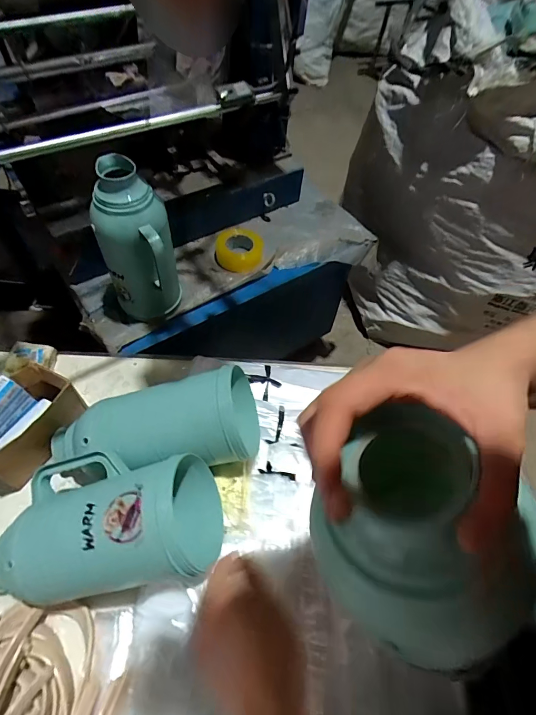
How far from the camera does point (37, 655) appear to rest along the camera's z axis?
534 mm

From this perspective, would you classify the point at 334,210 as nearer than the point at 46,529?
No

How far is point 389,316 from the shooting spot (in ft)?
5.279

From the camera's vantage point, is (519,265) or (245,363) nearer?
(245,363)

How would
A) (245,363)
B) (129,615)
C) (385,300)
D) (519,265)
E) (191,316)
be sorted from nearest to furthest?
(129,615)
(245,363)
(191,316)
(519,265)
(385,300)

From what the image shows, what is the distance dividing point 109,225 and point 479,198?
3.408 ft

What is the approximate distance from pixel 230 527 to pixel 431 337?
1.218 m

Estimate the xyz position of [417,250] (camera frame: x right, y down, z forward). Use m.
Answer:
(0.554, -0.394, 1.410)

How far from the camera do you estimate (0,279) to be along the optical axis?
1.475m

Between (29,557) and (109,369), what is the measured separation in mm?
420

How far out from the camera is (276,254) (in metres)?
1.087

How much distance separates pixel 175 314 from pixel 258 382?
0.308 metres

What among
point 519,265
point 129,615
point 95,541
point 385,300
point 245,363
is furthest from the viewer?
point 385,300

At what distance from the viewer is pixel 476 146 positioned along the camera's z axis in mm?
1091

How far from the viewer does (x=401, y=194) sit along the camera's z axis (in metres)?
1.326

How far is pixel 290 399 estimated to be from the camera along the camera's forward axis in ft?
2.644

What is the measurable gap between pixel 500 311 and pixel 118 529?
53.94 inches

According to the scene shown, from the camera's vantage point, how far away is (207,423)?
0.610 m

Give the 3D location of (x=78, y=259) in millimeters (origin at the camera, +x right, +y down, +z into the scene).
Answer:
(-482, -249, 971)

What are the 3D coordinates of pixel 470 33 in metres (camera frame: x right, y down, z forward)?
(0.518, -0.826, 0.972)

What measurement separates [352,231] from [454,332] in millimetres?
600

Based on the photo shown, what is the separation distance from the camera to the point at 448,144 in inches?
42.56

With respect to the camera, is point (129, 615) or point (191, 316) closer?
point (129, 615)
